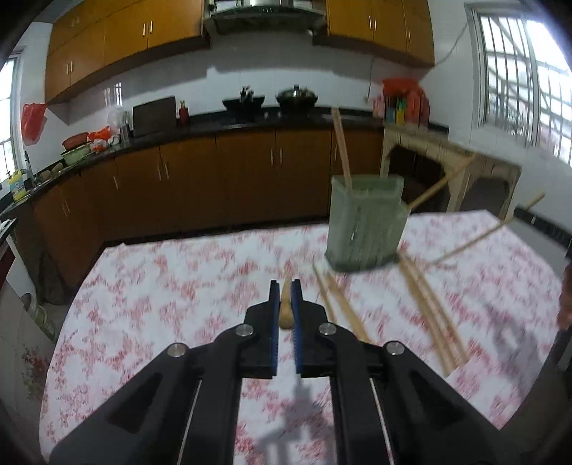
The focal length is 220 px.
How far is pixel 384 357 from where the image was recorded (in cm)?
6.3

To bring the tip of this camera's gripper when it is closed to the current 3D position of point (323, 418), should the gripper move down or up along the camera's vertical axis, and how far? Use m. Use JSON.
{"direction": "down", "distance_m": 0.161}

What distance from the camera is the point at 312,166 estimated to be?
4.832 feet

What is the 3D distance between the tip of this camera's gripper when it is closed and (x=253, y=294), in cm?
20.8

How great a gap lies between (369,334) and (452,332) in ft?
0.47

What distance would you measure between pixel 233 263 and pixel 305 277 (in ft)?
0.42

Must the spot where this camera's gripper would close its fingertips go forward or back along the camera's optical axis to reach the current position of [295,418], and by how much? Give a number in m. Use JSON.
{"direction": "forward", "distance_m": 0.039}

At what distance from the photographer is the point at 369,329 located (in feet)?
0.87

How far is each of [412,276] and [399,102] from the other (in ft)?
6.82

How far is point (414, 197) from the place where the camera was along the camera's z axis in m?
1.21

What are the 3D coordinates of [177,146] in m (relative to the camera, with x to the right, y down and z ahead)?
(-0.691, -0.556, 1.210)

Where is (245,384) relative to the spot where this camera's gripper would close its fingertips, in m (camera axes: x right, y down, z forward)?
(-0.045, 0.137, 0.074)

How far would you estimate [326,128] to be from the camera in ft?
4.38

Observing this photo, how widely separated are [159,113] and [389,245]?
1981mm

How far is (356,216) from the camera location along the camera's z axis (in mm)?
300

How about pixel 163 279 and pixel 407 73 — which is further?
pixel 407 73

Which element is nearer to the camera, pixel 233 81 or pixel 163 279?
pixel 163 279

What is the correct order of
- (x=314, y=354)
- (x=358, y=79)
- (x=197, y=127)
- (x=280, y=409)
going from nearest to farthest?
(x=314, y=354) → (x=280, y=409) → (x=197, y=127) → (x=358, y=79)

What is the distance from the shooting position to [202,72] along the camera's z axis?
139.3 cm

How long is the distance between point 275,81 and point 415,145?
4.149 ft

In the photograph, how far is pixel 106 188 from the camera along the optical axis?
1.21 meters

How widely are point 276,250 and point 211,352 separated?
1.142 feet

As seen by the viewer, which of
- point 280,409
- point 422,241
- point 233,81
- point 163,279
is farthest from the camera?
point 233,81

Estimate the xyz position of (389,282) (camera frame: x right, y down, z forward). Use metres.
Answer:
(0.177, 0.083, 0.336)

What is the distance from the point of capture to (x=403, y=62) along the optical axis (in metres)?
1.46

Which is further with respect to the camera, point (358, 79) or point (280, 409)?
point (358, 79)

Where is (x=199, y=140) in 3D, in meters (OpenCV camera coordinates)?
(-0.543, -0.585, 1.224)
